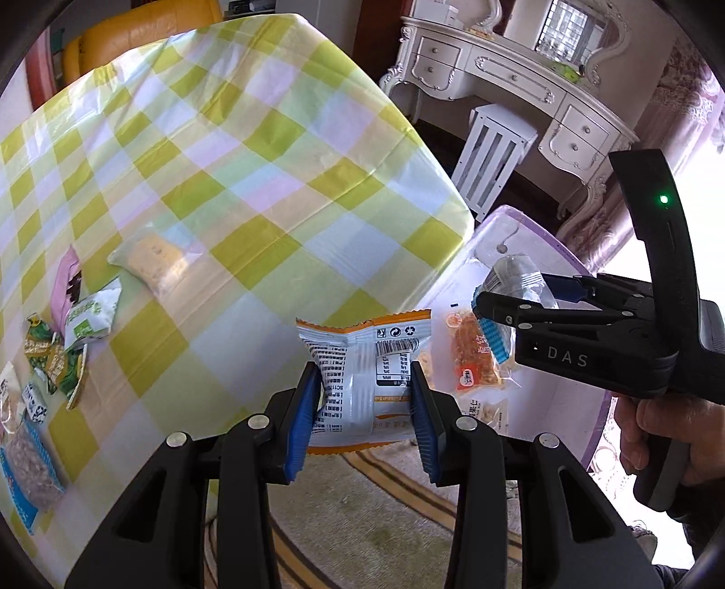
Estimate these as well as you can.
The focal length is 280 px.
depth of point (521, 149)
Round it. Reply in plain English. It's about 0.84 m away.
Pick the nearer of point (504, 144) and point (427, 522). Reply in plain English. Should be point (427, 522).
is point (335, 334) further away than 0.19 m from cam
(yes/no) no
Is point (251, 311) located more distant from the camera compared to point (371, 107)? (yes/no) no
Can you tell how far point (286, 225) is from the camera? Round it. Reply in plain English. Around 0.22 m.
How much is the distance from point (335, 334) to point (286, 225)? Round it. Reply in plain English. Roughly 0.14 m.
